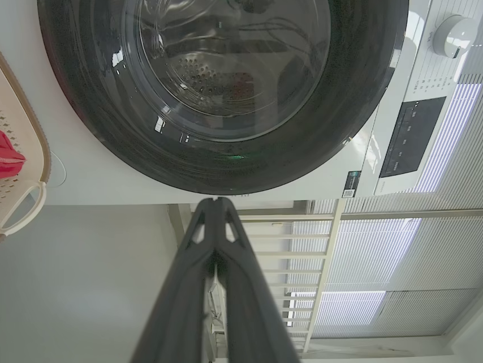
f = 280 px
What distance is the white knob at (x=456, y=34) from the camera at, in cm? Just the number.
39.2
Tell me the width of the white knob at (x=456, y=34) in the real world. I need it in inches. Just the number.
2.1
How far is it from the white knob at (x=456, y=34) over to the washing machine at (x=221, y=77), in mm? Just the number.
357
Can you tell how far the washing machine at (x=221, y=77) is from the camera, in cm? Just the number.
47.3
